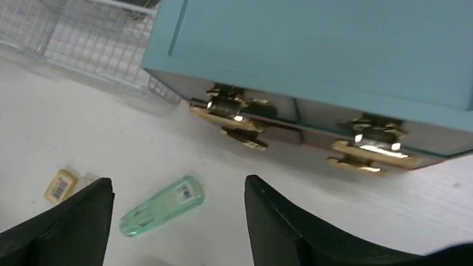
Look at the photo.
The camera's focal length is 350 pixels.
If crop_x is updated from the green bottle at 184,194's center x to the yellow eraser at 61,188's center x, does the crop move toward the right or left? Left
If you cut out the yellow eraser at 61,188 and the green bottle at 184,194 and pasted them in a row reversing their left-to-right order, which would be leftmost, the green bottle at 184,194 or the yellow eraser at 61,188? The green bottle
